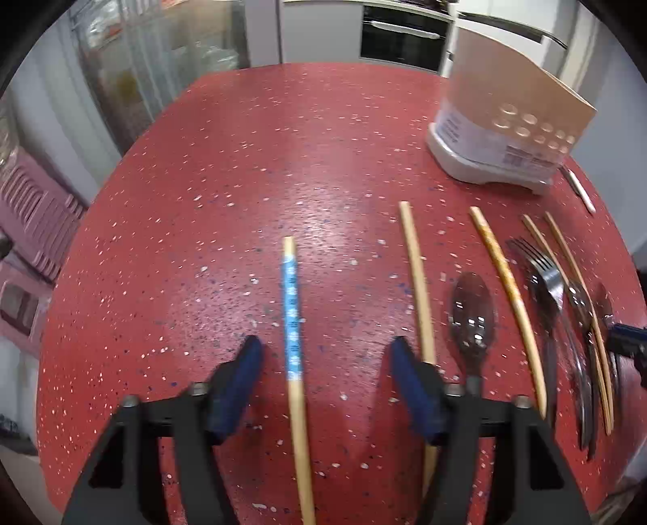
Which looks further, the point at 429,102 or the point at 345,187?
the point at 429,102

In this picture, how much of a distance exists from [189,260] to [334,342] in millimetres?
111

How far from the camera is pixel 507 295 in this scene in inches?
5.49

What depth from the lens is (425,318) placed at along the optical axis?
132 millimetres

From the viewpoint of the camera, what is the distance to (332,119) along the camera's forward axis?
231 mm

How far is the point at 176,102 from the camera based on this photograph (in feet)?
0.97

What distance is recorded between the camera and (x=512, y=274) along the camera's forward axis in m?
0.15

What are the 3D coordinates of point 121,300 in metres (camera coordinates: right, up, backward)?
(-0.153, -0.018, -0.139)

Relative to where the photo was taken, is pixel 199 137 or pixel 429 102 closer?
pixel 199 137

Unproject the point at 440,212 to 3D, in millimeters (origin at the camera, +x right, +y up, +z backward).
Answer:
(87, 49, -172)

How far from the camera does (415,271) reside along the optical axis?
0.14 metres

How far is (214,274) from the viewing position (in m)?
0.15

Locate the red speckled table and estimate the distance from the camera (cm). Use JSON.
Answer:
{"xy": [243, 181], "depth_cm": 18.6}

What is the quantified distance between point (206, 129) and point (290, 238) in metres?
0.20

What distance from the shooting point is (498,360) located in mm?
121

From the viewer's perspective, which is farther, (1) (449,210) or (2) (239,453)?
(1) (449,210)

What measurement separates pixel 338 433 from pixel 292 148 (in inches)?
8.77

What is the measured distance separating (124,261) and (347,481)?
21.8cm

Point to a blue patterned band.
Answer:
[293,322]
